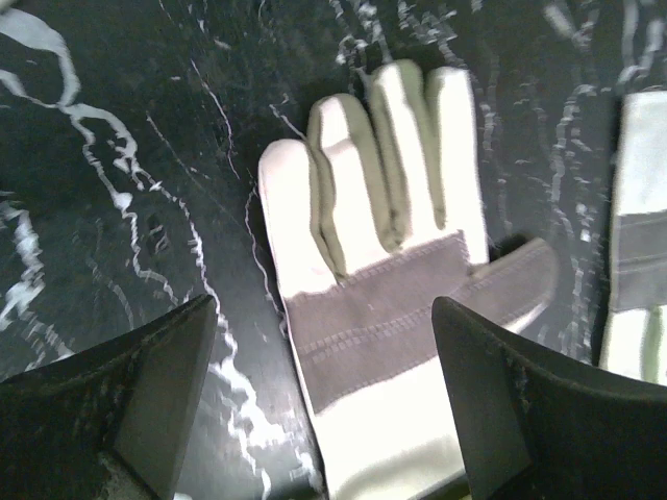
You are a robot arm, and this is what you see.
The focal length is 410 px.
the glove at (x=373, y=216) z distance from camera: 21cm
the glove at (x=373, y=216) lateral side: right
